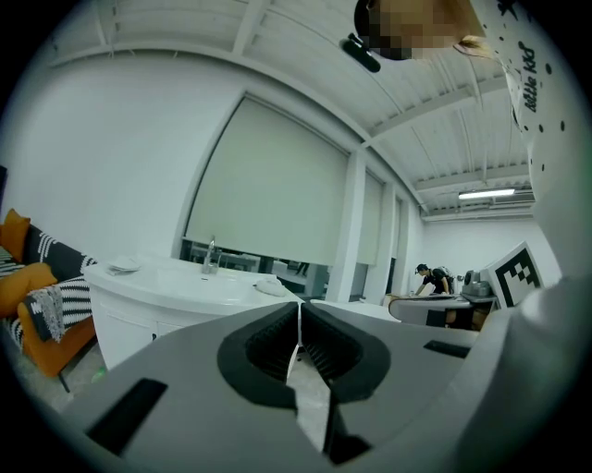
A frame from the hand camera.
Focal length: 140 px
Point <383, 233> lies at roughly 213.4 centimeters from the camera.
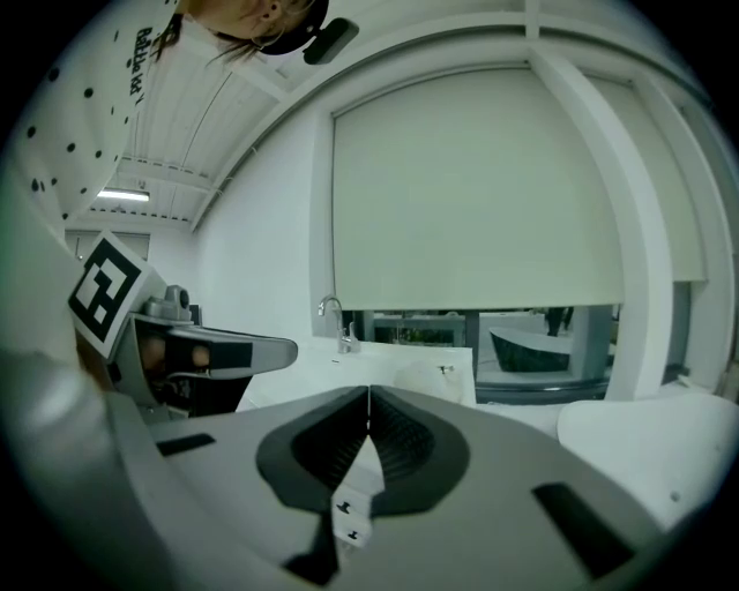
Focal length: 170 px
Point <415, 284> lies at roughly 80.9 centimeters from the camera.
